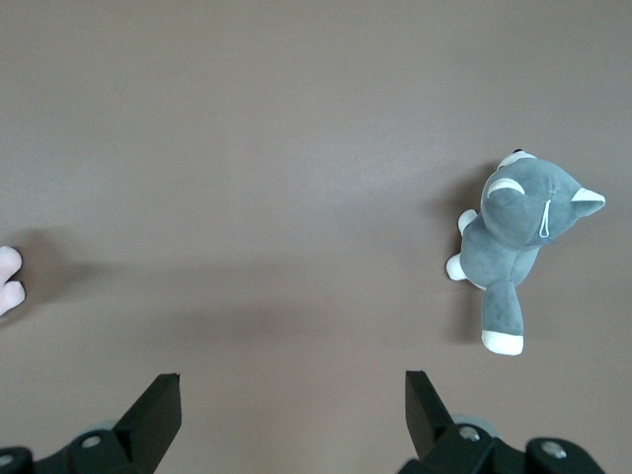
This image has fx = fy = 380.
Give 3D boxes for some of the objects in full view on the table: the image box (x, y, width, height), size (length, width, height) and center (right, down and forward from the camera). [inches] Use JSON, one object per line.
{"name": "gray plush toy", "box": [446, 150, 159, 206], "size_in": [10.1, 5.0, 6.0], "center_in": [9.8, 0.6, 20.8]}

